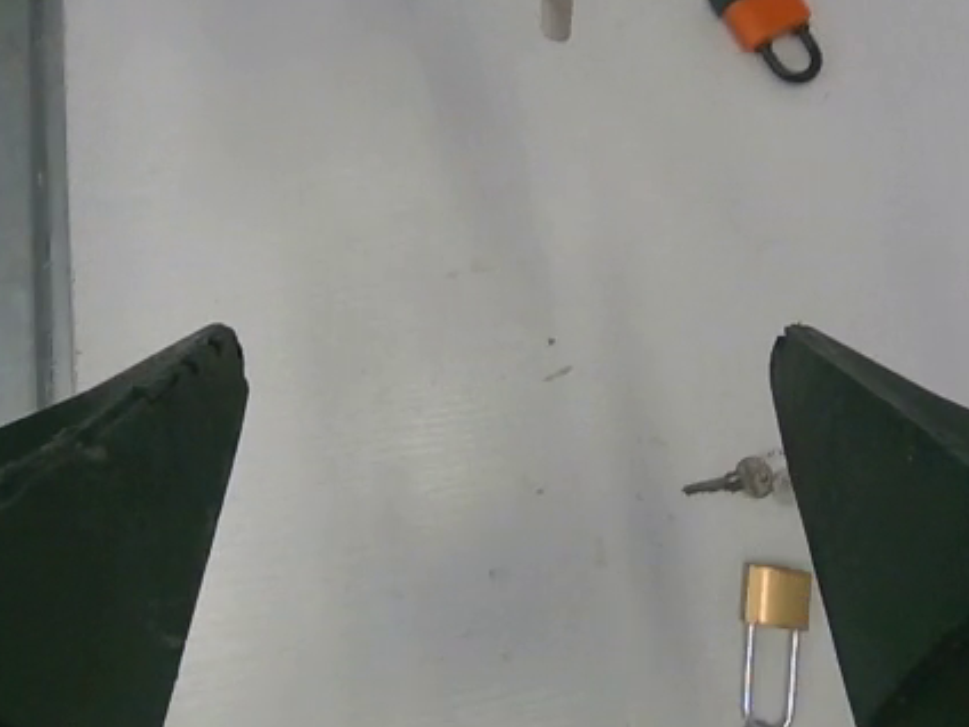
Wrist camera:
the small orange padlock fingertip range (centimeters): 39.1
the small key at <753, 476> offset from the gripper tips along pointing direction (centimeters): 10.4
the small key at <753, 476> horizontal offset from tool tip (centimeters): 11.4 to the right
